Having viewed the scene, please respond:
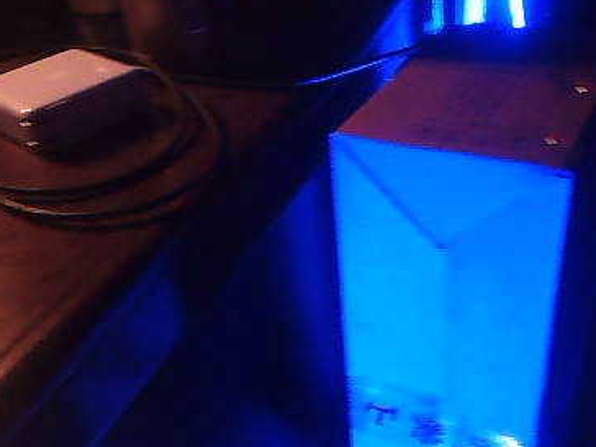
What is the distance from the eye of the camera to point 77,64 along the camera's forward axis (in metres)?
0.489

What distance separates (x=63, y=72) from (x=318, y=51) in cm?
17.8

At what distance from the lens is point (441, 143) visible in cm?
34.7

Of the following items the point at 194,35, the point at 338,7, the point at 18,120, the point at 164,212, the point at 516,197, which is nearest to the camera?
the point at 516,197

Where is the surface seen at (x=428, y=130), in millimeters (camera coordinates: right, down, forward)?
(62, -44, 359)

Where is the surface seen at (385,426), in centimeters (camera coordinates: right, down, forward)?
(5.3, 12.4, 44.5)

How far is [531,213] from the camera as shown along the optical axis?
1.088 feet

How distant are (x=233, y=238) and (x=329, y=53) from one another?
191 mm

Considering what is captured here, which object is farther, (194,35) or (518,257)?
(194,35)

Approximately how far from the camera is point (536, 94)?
1.249 ft

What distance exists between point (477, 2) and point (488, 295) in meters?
0.426

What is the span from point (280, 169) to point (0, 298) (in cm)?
18.8

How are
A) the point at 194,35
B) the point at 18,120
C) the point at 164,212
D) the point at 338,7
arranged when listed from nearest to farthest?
the point at 164,212 < the point at 18,120 < the point at 194,35 < the point at 338,7

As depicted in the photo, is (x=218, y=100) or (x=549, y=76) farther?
(x=218, y=100)

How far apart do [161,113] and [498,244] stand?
237 millimetres

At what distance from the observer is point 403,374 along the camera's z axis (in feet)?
1.369

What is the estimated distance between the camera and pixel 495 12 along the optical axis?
0.714 meters

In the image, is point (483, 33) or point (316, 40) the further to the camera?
point (316, 40)

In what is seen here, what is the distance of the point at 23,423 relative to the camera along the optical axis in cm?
28.6

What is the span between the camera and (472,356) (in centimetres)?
38.7

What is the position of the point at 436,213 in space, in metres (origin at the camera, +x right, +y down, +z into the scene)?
(0.066, -0.005, 0.356)

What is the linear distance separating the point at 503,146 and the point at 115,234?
18.8 cm

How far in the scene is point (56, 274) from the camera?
34.1cm
